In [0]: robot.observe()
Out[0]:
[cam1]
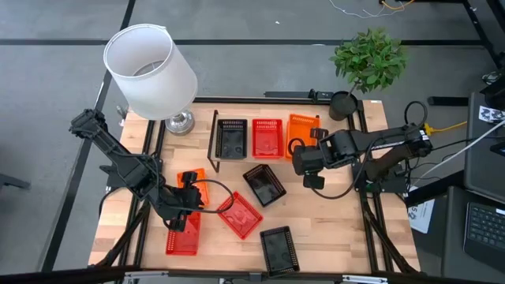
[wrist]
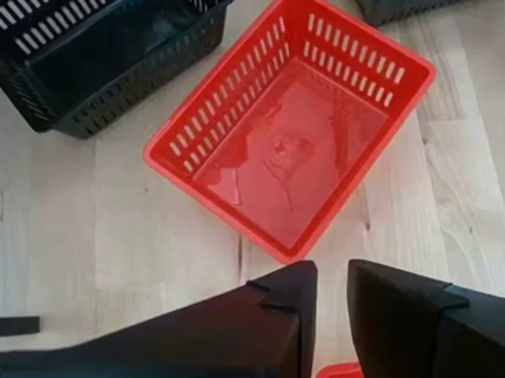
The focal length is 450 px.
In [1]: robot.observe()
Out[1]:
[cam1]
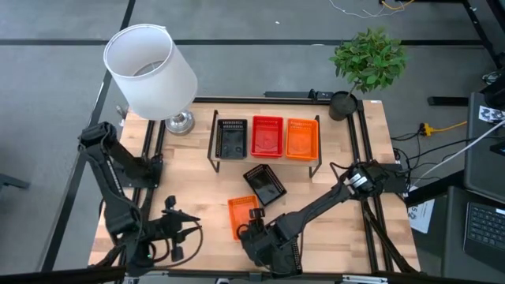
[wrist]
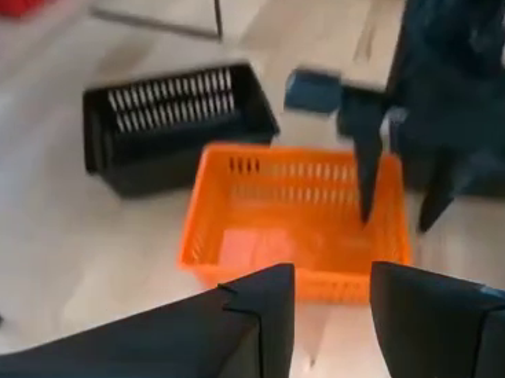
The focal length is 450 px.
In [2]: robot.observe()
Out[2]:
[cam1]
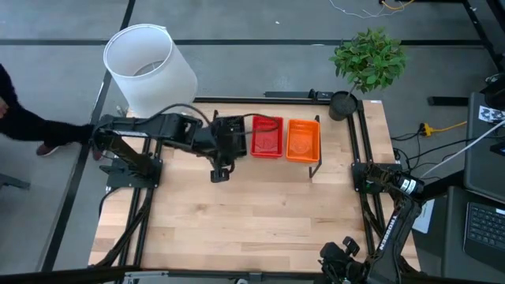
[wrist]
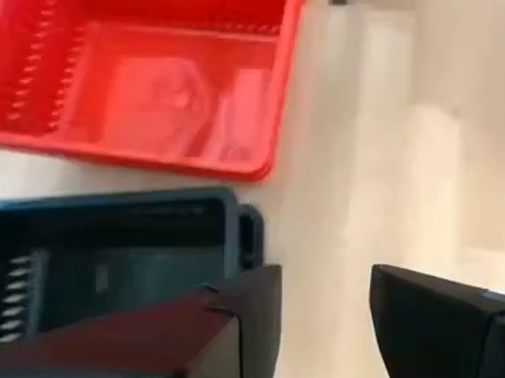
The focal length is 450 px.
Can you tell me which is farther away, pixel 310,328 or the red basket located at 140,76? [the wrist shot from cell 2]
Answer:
the red basket located at 140,76
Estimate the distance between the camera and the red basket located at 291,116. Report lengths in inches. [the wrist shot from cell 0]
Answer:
12.1 inches
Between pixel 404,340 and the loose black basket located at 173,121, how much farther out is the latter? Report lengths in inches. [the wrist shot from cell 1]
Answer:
14.2 inches
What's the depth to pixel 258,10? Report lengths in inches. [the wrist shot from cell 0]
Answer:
13.4 inches
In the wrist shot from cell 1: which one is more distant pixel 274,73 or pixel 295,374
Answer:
pixel 274,73
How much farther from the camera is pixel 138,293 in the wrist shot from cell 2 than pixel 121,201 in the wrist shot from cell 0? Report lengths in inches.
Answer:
3.5 inches
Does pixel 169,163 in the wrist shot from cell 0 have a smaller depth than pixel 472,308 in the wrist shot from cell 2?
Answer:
no
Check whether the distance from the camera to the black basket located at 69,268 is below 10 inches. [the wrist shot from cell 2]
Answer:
no
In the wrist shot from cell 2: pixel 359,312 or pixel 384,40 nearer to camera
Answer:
pixel 359,312
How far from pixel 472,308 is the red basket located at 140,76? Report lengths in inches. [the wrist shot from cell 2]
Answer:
17.1 inches
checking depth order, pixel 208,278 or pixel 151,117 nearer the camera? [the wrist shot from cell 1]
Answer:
pixel 208,278
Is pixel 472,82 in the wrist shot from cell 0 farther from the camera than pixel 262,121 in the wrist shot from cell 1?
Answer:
no
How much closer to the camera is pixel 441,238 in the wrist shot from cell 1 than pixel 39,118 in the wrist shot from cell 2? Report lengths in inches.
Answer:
2.7 inches
